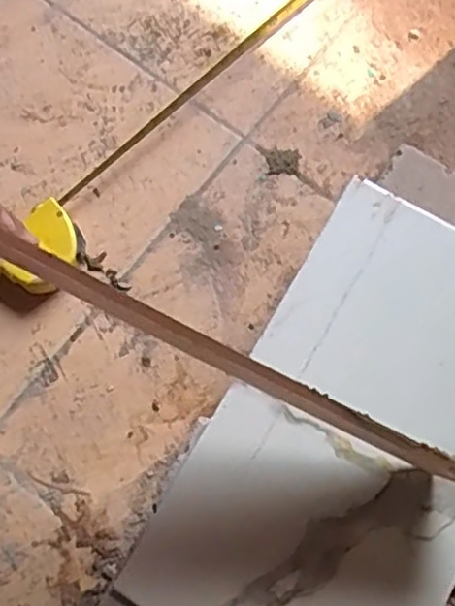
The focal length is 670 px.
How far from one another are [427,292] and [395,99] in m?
0.255

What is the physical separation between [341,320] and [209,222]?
187 millimetres

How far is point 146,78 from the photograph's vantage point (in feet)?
2.378

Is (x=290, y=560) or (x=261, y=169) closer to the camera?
(x=290, y=560)

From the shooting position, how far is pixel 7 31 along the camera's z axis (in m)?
0.732

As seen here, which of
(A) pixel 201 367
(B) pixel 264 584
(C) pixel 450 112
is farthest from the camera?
(C) pixel 450 112

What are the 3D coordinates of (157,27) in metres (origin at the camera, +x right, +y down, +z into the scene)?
(-0.080, -0.315, 0.741)

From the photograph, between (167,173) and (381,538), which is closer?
(381,538)

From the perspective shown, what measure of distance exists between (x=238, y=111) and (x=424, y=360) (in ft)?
1.091

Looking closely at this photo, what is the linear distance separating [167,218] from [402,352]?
0.881 ft

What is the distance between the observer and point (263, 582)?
1.728 feet

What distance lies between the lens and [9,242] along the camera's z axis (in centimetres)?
37.4

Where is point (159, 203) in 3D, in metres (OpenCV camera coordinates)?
(-0.071, -0.105, 0.691)

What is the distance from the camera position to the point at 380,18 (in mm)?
749

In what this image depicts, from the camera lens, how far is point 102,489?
62.1 cm

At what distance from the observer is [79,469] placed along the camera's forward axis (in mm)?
625

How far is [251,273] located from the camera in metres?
0.676

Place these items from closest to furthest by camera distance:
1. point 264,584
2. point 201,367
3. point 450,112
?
point 264,584 → point 201,367 → point 450,112

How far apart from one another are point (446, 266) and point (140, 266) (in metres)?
0.291

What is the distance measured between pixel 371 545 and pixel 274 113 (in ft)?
1.427

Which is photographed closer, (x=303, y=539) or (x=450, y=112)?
(x=303, y=539)

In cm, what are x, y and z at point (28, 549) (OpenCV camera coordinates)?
(-17.3, 21.2, 60.6)

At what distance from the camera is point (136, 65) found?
728 millimetres
